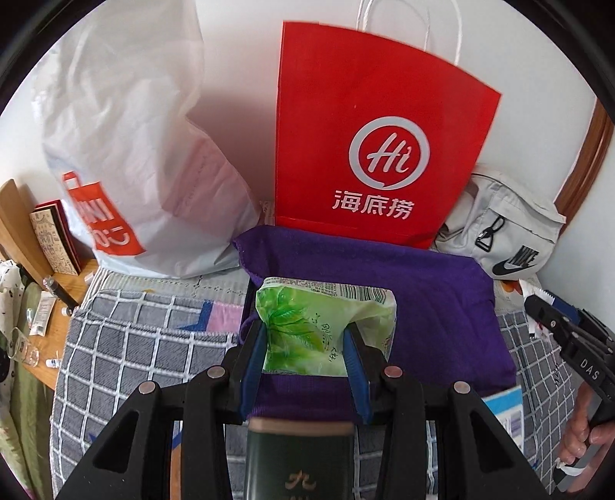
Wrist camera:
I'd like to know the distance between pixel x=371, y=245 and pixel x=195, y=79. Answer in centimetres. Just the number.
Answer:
26.7
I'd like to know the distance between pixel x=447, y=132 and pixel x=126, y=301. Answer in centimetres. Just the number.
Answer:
40.8
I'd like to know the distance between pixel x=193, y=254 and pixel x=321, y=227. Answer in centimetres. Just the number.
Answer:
15.4
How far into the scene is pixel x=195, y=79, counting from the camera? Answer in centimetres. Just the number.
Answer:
12.6
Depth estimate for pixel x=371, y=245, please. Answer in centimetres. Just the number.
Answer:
29.3
